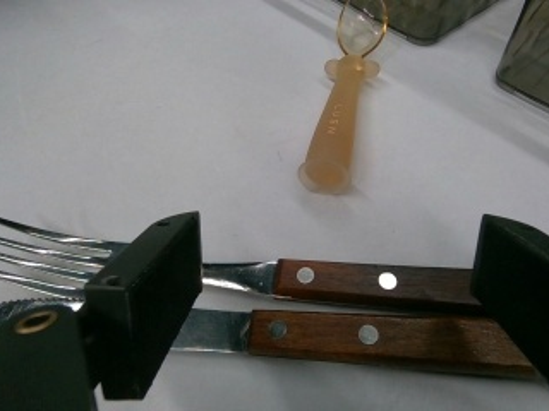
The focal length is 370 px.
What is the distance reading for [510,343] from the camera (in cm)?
10.2

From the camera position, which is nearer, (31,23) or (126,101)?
(126,101)

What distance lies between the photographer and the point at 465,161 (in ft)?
0.503

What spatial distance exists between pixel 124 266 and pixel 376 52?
18.4 cm

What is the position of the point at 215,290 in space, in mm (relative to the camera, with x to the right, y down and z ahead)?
(-20, 30, 132)

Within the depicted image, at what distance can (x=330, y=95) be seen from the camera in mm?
174

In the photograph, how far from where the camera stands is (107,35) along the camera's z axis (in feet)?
0.787

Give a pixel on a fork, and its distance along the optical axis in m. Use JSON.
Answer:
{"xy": [349, 283], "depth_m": 0.119}

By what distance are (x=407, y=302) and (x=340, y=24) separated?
0.570 feet

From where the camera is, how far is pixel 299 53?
207 millimetres

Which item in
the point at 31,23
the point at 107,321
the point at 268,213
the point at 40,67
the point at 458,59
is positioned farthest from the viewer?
the point at 31,23

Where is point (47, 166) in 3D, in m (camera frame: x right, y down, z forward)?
(-0.103, -0.018, 0.177)

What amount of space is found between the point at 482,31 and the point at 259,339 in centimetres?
20.9

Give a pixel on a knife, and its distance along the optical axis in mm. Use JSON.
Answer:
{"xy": [366, 334], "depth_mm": 109}

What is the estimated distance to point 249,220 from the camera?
0.147 m

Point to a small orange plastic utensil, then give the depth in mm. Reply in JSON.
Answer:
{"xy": [335, 129], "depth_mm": 154}

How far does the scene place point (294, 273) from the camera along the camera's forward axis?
0.123 meters

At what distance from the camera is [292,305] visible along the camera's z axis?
12.5 centimetres

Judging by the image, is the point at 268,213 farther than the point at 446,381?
Yes

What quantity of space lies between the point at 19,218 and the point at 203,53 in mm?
126
